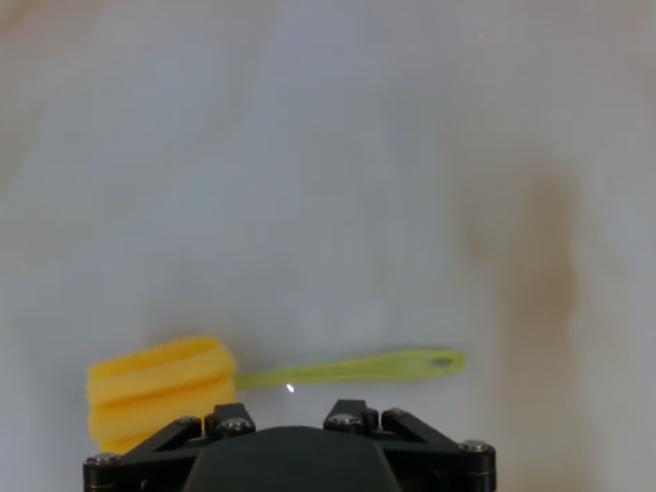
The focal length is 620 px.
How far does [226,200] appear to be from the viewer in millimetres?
340

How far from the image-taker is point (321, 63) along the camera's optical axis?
1.108 ft

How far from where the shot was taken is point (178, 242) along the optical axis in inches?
13.40

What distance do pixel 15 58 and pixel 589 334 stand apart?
0.352 meters

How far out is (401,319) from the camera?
0.351 m

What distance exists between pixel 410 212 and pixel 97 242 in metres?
0.175

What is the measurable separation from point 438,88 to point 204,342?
18.9 centimetres

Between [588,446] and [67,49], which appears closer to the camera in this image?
[67,49]

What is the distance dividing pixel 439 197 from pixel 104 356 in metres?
0.208

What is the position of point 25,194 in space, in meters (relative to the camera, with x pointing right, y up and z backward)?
(-0.167, 0.028, -0.334)

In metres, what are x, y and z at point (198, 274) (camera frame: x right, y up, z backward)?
(-0.072, -0.016, -0.342)

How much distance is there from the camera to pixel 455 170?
346 mm

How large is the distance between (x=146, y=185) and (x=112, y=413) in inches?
4.82

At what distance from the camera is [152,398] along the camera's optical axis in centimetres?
31.1

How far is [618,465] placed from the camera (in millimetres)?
365

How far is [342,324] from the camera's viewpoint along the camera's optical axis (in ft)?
1.146

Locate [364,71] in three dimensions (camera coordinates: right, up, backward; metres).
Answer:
(0.020, 0.095, -0.339)

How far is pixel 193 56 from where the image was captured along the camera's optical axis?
333 millimetres

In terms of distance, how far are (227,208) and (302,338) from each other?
0.085 metres

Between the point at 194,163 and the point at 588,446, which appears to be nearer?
the point at 194,163
